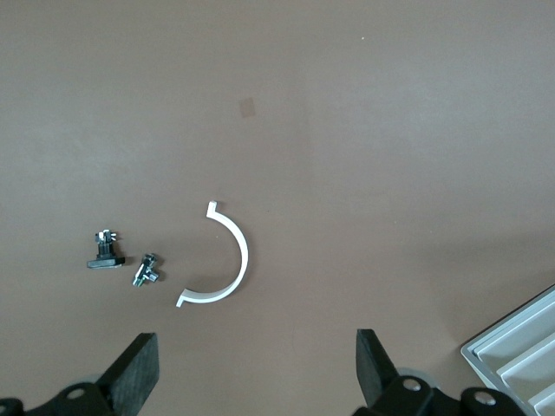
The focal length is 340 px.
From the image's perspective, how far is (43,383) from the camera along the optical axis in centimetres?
62.8

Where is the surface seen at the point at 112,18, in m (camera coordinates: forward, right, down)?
(0.540, -0.273, -0.314)

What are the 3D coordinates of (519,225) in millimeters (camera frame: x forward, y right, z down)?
(563, 404, 24)

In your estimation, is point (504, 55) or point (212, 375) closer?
point (504, 55)

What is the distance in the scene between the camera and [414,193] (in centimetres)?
56.2

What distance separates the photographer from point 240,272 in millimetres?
576

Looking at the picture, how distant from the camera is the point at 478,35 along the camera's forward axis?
0.527m

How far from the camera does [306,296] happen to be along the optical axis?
0.591 meters

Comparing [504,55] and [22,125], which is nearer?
[504,55]

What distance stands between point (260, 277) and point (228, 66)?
359 mm

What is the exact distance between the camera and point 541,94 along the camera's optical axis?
0.535m

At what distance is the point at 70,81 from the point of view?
0.555m

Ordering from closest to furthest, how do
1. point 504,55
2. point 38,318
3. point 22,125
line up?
1. point 504,55
2. point 22,125
3. point 38,318

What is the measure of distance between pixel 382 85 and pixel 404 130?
0.081 m

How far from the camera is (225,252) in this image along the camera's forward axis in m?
0.585

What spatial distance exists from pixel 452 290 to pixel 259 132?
1.409 feet

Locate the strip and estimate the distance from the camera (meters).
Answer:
(244, 256), 0.572 meters

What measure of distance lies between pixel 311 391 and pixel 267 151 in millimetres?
442
